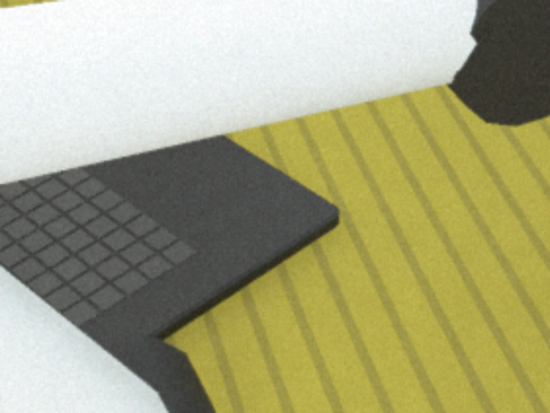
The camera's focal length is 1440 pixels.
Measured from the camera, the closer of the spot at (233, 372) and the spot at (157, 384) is the spot at (157, 384).
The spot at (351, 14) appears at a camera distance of 0.57 metres.
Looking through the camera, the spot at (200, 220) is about 0.93 metres away.
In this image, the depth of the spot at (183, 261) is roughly 0.90 metres.
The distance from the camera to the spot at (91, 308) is 0.87 metres.
